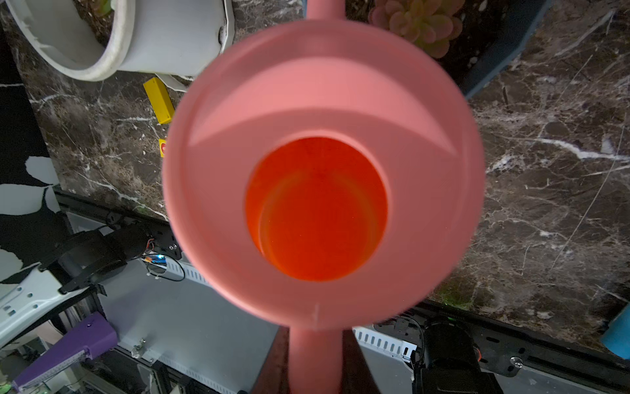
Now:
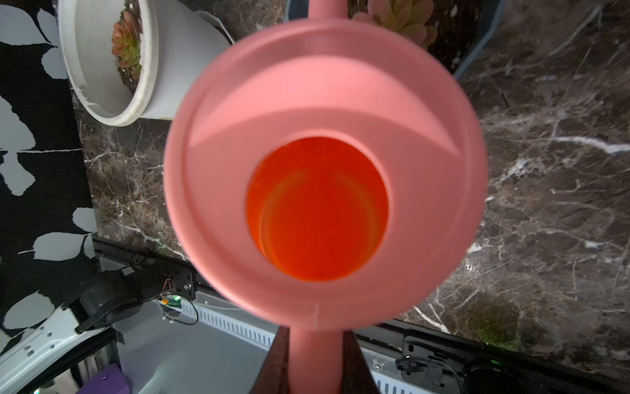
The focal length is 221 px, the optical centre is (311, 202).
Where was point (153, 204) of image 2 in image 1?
[127, 161]
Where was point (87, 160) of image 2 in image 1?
[33, 100]
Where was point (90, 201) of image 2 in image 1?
[45, 149]
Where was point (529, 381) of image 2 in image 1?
[474, 333]
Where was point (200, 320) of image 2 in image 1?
[187, 278]
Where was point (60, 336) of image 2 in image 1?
[42, 297]
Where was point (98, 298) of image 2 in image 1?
[80, 261]
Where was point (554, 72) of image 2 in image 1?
[555, 74]
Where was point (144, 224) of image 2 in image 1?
[117, 181]
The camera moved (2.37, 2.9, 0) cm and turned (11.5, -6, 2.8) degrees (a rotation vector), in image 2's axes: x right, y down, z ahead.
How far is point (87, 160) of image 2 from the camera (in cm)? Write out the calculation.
Match in image 1: (33, 100)
Lens distortion: small
With the camera's turn undone = (33, 100) rotated by (-11.5, 6, -2.8) degrees = (96, 168)
Parallax in x = 96 - 87 = 9 px, too small to triangulate
Depth ≈ 57.3 cm
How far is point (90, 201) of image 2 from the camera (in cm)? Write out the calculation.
Match in image 1: (45, 149)
Lens distortion: small
With the camera's turn undone = (45, 149) rotated by (-11.5, 6, -2.8) degrees = (99, 208)
Parallax in x = 99 - 90 = 9 px, too small to triangulate
Depth ≈ 58.9 cm
